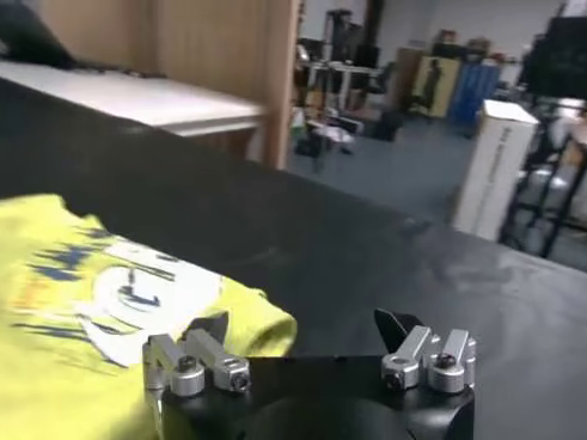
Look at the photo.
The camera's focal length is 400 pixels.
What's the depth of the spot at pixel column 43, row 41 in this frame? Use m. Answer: 1.300 metres
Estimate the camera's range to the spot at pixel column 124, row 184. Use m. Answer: 0.495 metres
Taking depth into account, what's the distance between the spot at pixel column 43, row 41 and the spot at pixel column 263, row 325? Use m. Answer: 1.496 metres
